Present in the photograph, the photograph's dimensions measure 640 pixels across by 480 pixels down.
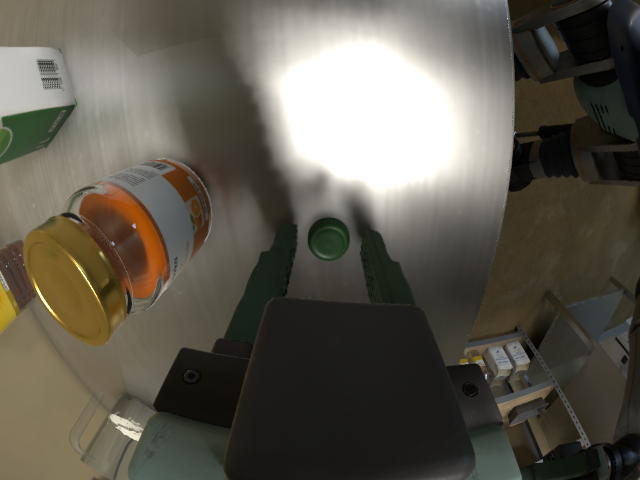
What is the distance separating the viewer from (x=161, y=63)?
127 millimetres

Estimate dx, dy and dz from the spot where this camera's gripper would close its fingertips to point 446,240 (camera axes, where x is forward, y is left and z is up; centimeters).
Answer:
(0.7, -8.2, -0.1)

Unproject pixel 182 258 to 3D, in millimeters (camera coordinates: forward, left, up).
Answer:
(132, 73, -10)

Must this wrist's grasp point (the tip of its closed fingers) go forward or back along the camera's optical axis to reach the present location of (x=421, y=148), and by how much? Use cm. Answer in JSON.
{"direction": "back", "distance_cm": 1.9}

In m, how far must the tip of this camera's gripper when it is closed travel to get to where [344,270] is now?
0.031

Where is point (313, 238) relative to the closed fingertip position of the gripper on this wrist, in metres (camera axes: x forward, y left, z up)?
(-0.003, 0.010, 0.000)

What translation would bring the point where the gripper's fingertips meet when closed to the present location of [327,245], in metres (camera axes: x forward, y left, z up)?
(-0.001, 0.001, -0.004)

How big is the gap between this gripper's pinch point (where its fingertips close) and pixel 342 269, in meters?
0.030

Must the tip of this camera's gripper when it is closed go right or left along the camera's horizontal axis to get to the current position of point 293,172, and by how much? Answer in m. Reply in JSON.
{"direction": "left", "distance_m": 0.022}

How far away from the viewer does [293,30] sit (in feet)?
0.398

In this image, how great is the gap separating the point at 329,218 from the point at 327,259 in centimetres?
2.6

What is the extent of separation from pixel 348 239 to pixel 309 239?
2.4cm

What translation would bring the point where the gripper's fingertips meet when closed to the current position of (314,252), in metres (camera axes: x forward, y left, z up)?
(0.001, 0.009, -0.008)

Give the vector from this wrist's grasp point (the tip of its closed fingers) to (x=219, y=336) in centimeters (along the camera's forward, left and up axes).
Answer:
(5.5, 9.7, -8.8)

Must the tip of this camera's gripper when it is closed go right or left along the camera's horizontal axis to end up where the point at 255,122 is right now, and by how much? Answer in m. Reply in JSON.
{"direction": "left", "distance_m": 0.044}

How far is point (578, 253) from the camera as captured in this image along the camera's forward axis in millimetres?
1175

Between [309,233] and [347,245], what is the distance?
0.97 inches

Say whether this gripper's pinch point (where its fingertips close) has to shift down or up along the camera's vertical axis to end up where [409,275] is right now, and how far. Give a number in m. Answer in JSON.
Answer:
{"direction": "down", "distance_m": 0.026}

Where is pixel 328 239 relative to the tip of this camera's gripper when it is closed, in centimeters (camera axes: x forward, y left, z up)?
(-0.3, 0.1, 0.0)

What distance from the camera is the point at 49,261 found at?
0.227 ft
